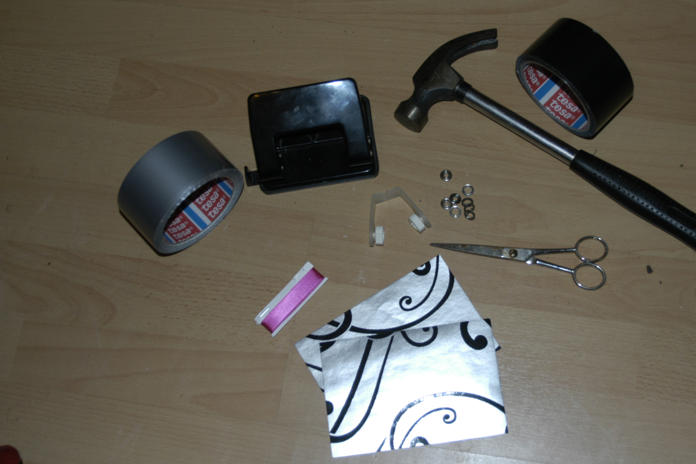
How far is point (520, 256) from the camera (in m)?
0.88
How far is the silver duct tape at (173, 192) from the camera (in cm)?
87.0
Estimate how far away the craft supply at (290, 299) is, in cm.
88.1
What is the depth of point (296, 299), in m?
0.88
